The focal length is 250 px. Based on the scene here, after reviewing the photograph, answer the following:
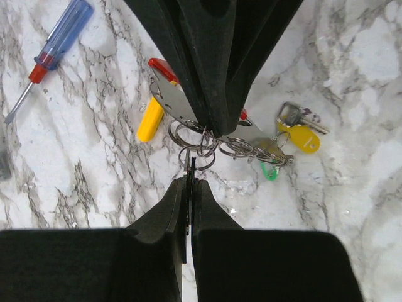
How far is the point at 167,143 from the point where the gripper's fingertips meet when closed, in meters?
0.151

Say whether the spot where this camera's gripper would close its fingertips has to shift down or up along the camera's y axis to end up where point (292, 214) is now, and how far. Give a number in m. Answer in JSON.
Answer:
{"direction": "down", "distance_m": 0.046}

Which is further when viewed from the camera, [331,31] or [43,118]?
[43,118]

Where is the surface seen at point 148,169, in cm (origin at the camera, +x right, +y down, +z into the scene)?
(-6.7, 1.8, 30.3)

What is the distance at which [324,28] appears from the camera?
23.9cm

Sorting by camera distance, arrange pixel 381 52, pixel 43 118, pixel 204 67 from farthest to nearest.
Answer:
pixel 43 118 → pixel 381 52 → pixel 204 67

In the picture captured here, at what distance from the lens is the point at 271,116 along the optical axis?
26.1 cm

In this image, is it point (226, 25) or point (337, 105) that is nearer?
point (226, 25)

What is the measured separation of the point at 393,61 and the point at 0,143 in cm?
49.6

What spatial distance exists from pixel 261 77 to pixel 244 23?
0.175 m

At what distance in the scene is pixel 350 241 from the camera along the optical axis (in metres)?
0.255

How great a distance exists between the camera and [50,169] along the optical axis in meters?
0.341

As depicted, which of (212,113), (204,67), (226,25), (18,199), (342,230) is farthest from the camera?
(18,199)

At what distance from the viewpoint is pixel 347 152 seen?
9.71 inches

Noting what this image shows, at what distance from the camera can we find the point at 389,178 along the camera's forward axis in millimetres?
240

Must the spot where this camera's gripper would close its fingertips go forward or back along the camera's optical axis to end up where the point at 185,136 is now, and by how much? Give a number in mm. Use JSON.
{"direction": "forward", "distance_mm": 137}

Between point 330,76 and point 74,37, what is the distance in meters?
0.302

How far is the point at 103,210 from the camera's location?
32.6cm

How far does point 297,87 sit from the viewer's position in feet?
0.824

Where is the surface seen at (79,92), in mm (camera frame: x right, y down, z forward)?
(-160, -79, 315)

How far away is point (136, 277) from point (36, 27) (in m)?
0.393

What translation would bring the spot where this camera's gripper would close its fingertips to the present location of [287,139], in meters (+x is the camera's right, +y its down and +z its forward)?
(0.095, -0.034, 0.109)

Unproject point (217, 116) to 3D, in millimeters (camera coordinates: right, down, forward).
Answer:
(7, -17, 116)

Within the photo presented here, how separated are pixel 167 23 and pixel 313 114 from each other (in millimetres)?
212

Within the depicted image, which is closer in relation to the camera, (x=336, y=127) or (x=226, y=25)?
(x=226, y=25)

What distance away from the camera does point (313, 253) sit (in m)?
0.032

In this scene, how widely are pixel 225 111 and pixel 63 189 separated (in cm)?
31.2
